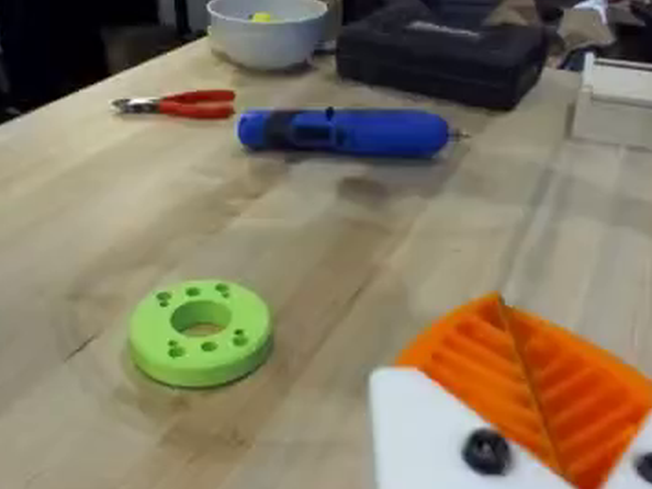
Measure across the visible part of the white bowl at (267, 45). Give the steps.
True size ≈ 14.2 cm
Opposite edges: (210, 30), (324, 30)
Size in pixels = 324 − 210 = 114 px
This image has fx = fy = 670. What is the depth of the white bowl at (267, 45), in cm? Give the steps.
Depth = focal length × true size ÷ size in pixels = 670 × 14.2 ÷ 114 = 83.5 cm
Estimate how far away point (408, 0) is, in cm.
93.4
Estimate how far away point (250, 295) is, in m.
0.443
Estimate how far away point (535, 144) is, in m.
0.711
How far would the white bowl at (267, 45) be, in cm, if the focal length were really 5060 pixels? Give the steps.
Depth = focal length × true size ÷ size in pixels = 5060 × 14.2 ÷ 114 = 630.3 cm
